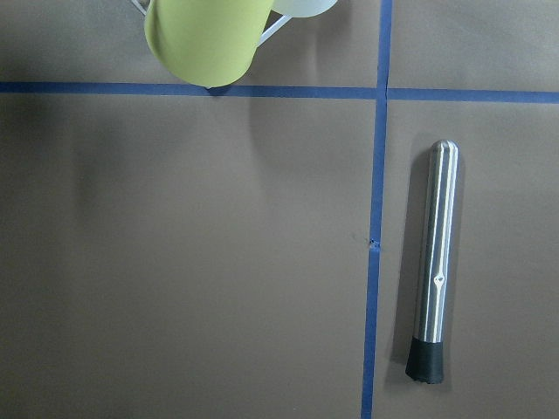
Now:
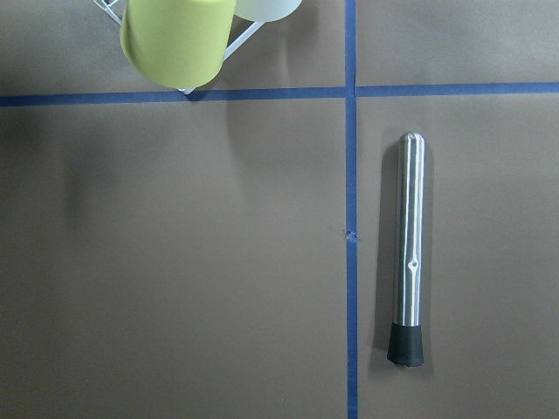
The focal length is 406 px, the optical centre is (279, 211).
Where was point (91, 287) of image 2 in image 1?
[100, 286]
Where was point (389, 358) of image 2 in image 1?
[407, 373]
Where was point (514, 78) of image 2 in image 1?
[556, 87]
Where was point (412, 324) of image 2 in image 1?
[434, 340]
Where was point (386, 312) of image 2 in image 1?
[406, 326]
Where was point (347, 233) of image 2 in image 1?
[370, 242]
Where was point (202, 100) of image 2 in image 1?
[224, 95]
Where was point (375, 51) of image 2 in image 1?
[410, 52]
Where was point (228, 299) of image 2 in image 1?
[242, 305]
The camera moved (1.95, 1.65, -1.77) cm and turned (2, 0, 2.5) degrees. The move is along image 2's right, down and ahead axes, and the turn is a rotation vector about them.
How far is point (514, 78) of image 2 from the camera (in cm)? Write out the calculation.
Match in image 1: (556, 87)
Lens distortion: small
Corrected for the turn = (556, 87) rotated by (-2, 0, -2.5) degrees = (548, 91)
Shift in x = 548 - 514 = 34 px
Pixels from centre = 548 - 279 = 269 px
Depth = (focal length * move right - pixels from centre * move ahead) / shift = (406 * 1.95 - 269 * (-1.77)) / 34 = (791.7 - (-476.13)) / 34 = 1267.83 / 34 = 37.3 cm
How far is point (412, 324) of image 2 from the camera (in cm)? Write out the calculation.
Match in image 1: (434, 340)
Lens distortion: small
Corrected for the turn = (434, 340) rotated by (-2, 0, -2.5) degrees = (442, 349)
Shift in x = 442 - 412 = 30 px
Pixels from centre = 442 - 279 = 163 px
Depth = (focal length * move right - pixels from centre * move ahead) / shift = (406 * 1.95 - 163 * (-1.77)) / 30 = (791.7 - (-288.51)) / 30 = 1080.21 / 30 = 36.0 cm
